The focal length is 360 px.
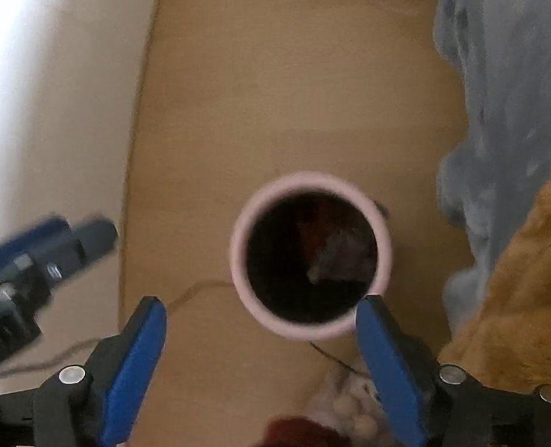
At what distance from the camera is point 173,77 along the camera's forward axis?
71.4 cm

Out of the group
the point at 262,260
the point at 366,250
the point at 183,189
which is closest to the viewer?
the point at 262,260

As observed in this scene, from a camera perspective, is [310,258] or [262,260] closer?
[262,260]

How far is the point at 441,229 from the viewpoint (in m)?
0.53

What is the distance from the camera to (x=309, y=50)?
62.1 centimetres

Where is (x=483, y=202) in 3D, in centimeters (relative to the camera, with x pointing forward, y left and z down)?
(28.5, -18.6, -1.6)

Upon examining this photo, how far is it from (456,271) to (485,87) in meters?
0.33

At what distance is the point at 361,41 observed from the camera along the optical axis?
0.59m

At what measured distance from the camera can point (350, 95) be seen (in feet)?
1.94

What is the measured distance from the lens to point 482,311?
7.65 inches

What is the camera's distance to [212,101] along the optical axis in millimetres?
678

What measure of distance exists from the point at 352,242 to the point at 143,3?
0.71m

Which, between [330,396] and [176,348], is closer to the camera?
[330,396]

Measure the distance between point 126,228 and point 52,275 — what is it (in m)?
0.64

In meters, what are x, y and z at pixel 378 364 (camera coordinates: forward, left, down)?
(0.094, -0.029, 0.040)

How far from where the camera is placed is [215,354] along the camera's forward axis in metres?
0.64

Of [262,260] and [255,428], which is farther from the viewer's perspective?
[255,428]

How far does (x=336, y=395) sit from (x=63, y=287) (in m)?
0.49

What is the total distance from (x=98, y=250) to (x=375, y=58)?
0.59 m

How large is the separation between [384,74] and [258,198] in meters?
0.36

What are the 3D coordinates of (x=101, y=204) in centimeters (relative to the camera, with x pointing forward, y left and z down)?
(64.9, 33.9, -3.5)

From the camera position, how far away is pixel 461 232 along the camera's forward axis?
0.52 metres

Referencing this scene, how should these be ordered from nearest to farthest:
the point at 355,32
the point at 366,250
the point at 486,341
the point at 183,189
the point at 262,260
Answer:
the point at 486,341, the point at 262,260, the point at 366,250, the point at 355,32, the point at 183,189
